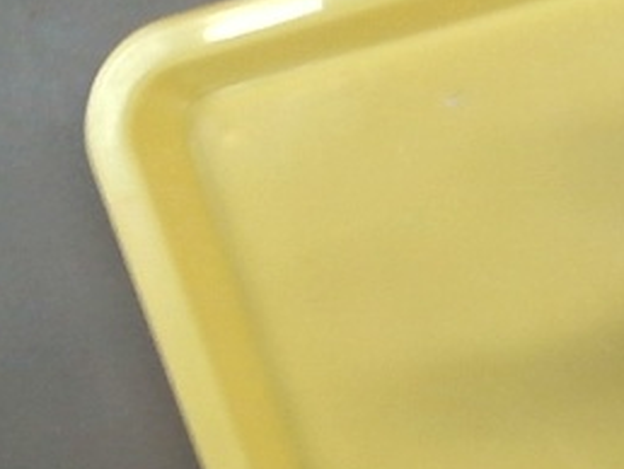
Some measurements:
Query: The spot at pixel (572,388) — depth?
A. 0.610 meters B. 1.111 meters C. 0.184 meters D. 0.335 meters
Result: D.
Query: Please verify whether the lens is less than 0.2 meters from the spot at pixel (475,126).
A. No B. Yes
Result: A.
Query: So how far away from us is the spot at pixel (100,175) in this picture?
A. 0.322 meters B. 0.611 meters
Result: A.
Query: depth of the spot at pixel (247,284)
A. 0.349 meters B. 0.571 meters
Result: A.
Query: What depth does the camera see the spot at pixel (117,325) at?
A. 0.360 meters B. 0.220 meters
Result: A.
